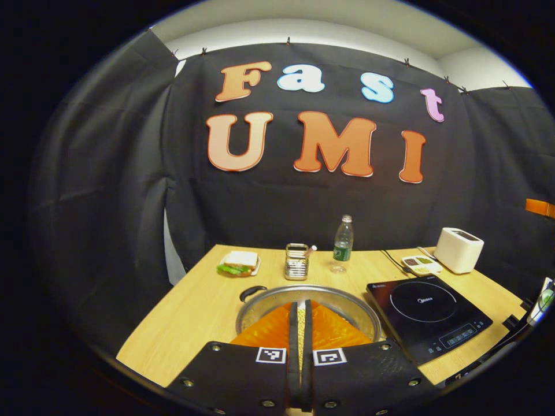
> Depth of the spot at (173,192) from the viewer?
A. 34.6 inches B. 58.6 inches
A
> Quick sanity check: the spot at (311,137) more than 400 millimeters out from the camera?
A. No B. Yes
B
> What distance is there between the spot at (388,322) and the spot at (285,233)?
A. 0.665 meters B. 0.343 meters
A
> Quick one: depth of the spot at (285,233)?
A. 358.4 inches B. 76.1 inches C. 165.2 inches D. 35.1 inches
D
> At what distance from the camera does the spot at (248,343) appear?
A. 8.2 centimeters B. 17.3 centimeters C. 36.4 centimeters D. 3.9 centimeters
A
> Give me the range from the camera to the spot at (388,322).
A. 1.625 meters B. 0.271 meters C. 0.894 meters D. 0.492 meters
B
